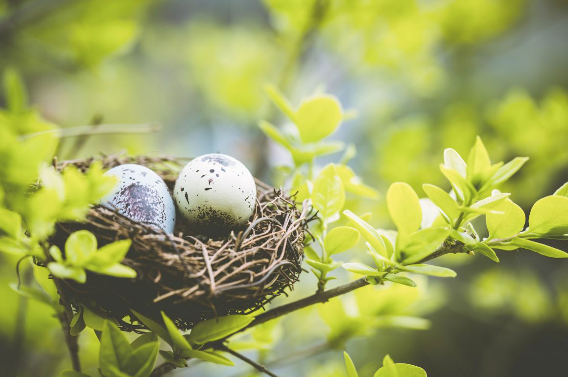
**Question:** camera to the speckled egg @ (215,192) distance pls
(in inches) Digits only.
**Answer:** 5.7

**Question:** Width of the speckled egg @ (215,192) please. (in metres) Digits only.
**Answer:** 0.027

